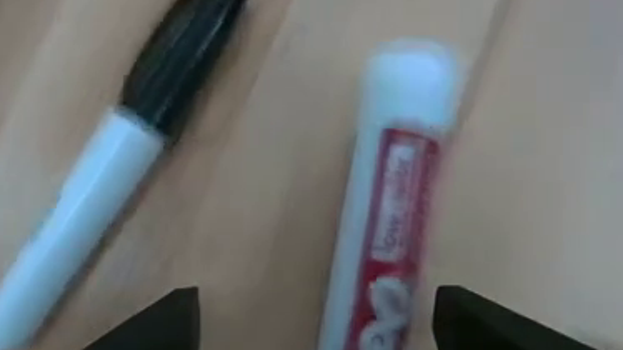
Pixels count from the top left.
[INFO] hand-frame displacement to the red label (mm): right by 8 / up by 16 / back by 10
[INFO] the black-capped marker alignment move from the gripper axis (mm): left by 40 / up by 27
